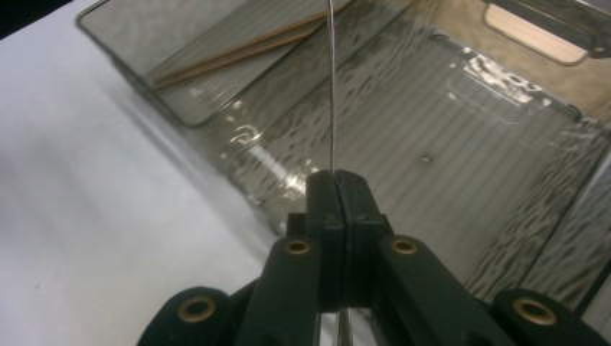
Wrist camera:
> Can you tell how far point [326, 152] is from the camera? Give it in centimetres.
About 26.5 centimetres.
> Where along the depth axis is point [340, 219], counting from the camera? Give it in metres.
About 0.077 metres.
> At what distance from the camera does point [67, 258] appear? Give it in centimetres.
About 23.9 centimetres.
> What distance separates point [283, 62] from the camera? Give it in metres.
About 0.211 metres.
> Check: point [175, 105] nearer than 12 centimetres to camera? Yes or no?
No.
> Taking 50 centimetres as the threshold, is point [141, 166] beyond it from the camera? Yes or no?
No.
